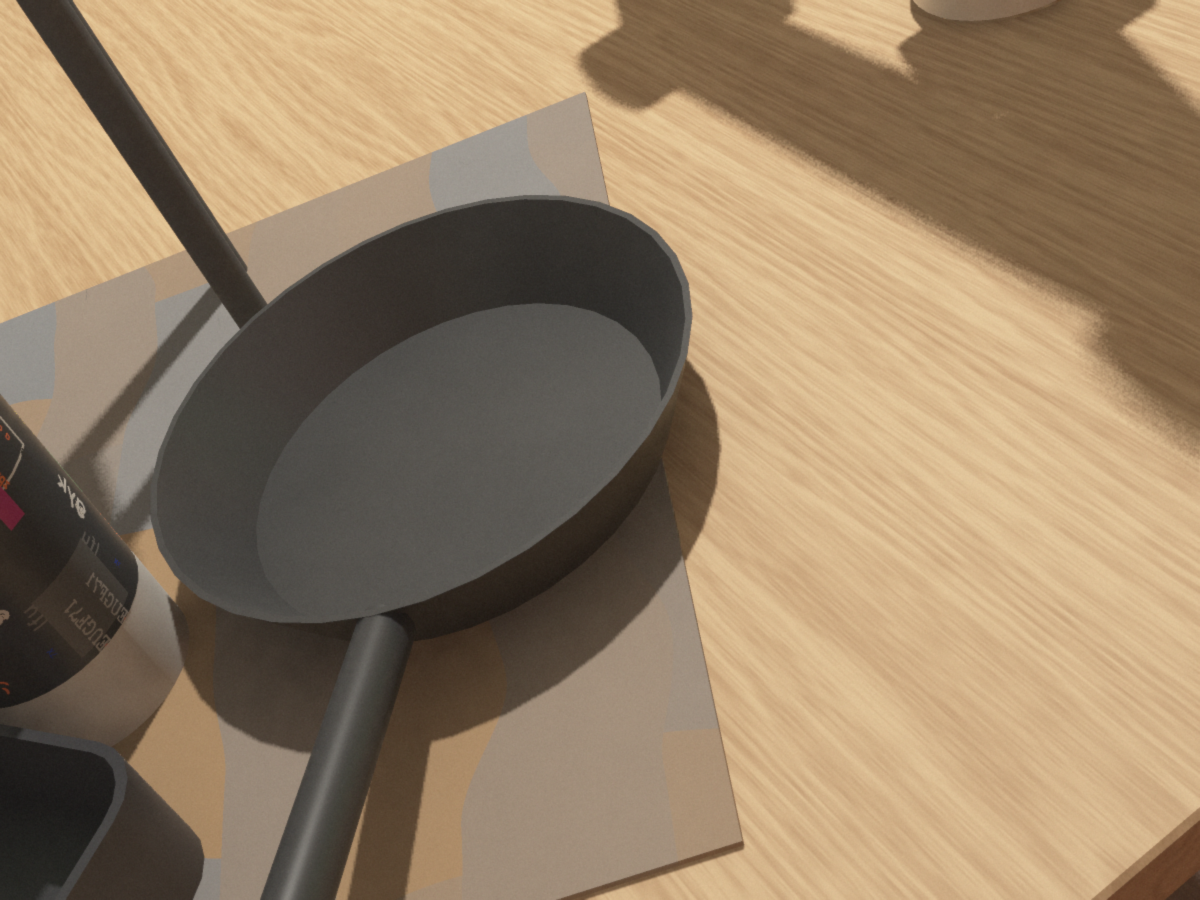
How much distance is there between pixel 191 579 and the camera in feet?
2.15

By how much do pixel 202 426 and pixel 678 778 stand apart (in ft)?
0.96

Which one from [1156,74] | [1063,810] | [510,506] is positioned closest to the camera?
[1063,810]

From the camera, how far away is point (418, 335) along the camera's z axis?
784 millimetres

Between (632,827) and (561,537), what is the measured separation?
0.362 ft

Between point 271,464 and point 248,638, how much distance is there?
0.317ft

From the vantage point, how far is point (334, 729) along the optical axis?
1.825ft

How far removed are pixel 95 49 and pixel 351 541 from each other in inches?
9.42

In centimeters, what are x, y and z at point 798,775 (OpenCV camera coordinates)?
(6.4, 10.6, 54.9)

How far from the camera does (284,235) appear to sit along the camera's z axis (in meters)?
0.90

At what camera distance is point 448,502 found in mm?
695

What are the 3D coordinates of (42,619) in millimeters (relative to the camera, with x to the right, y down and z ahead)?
(-208, 63, 630)

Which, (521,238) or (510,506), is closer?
(510,506)

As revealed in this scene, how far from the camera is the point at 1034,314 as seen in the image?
0.66 metres

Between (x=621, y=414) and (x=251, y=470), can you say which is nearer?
(x=621, y=414)

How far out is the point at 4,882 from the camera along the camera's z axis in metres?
0.64

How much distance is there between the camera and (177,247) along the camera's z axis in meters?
0.94

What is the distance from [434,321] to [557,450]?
124 millimetres

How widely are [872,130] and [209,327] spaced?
34.6 centimetres

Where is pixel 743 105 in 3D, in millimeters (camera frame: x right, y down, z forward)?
(70, -169, 831)

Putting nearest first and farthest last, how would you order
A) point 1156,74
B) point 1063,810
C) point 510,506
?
point 1063,810 < point 510,506 < point 1156,74

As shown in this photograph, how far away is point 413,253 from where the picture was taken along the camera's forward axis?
778mm

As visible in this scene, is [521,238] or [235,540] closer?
[235,540]
